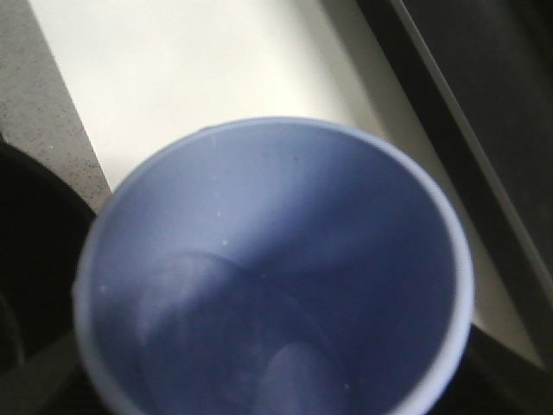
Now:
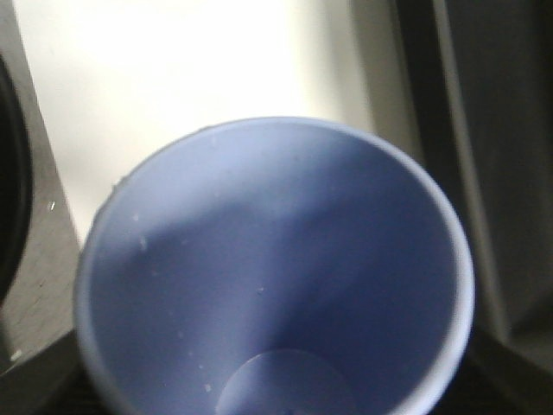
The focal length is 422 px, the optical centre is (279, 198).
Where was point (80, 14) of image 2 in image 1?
hidden
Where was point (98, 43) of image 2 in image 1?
hidden
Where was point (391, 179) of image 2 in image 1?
moved
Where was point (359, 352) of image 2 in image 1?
on the gripper
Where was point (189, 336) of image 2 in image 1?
on the gripper
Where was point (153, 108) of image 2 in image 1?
hidden
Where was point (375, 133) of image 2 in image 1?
hidden
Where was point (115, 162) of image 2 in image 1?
hidden
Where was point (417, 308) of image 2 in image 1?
on the gripper
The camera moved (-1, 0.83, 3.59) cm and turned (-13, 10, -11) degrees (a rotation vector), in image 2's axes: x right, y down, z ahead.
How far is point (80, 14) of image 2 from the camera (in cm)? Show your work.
Same point in image 1: hidden, so can't triangulate
Depth ≈ 34.3 cm
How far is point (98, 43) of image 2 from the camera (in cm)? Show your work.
Same point in image 1: hidden, so can't triangulate
Depth ≈ 34.6 cm
